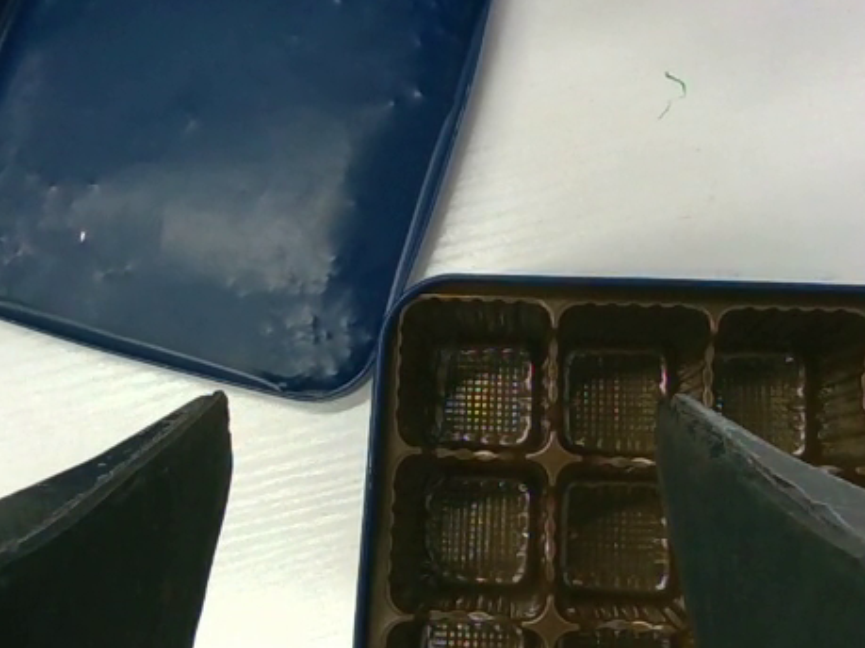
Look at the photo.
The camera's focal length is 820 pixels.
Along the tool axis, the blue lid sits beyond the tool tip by 15.5 cm.
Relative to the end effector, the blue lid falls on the left.
